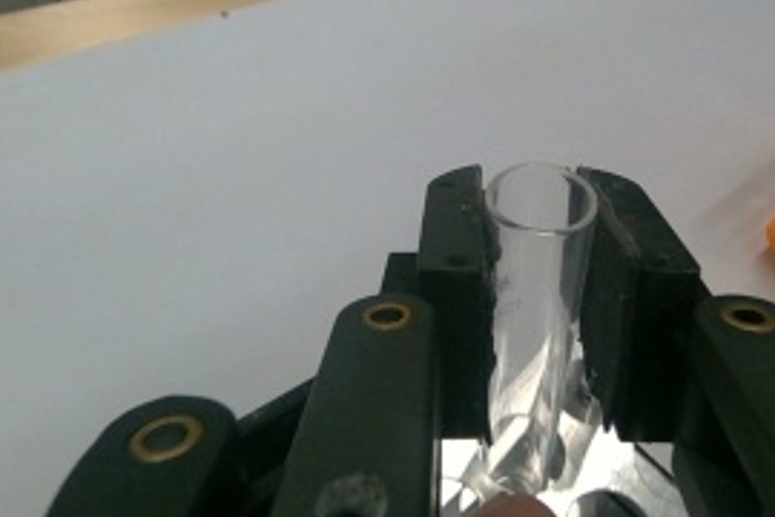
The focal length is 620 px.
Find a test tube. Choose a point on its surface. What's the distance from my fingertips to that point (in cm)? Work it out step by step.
Where the fingertips would meet: at (521, 247), depth ≈ 11.2 cm
Test tube: at (538, 196), depth ≈ 9.6 cm
Ahead = object depth − fingertip depth = 9.6 − 11.2 = -1.6 cm
Right of the fingertips ≈ 0.1 cm
Down from the fingertips ≈ -0.9 cm
Distance = √(ahead² + right² + down²) = √((-1.6)² + 0.1² + (-0.9)²) = 1.8 cm
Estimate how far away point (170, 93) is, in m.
0.324
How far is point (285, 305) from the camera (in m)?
0.238
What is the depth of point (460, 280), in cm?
7.9
